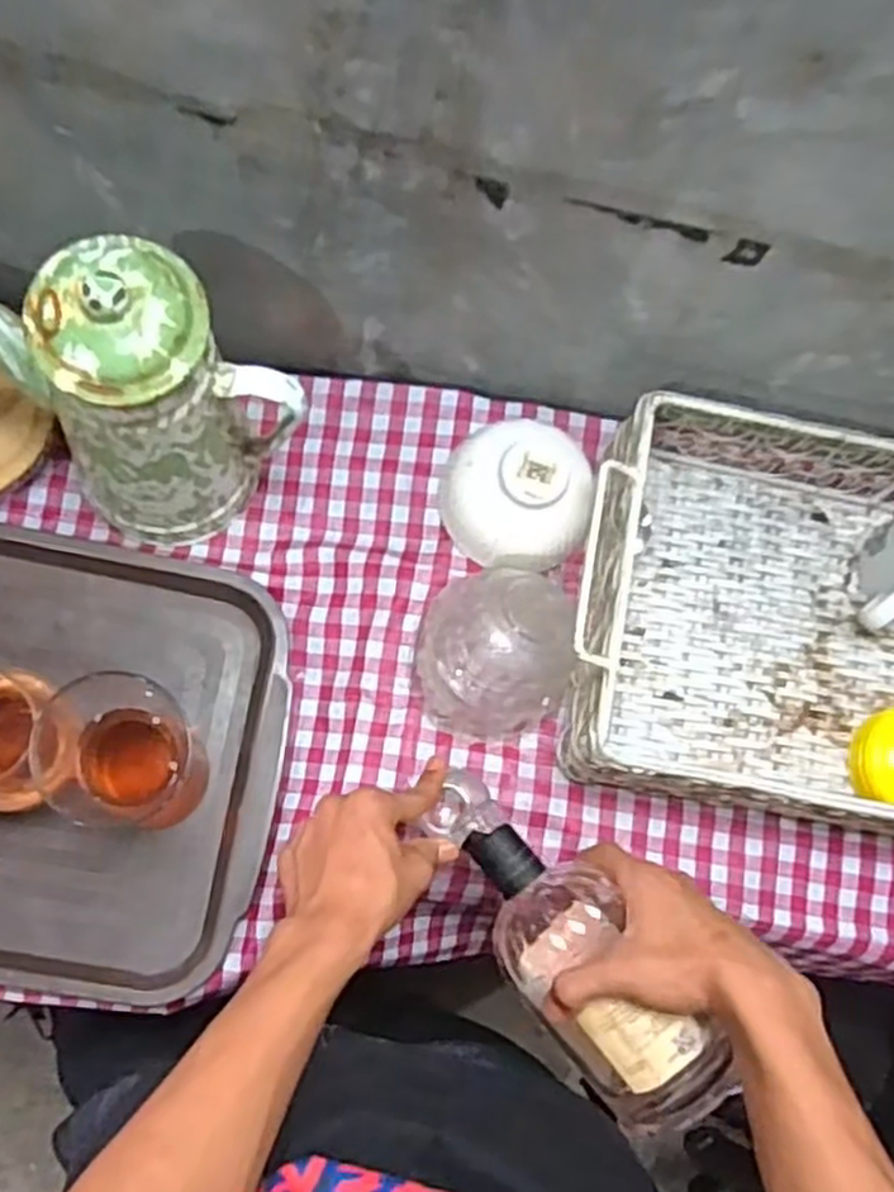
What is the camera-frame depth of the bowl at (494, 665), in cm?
60.4
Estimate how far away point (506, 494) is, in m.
0.599
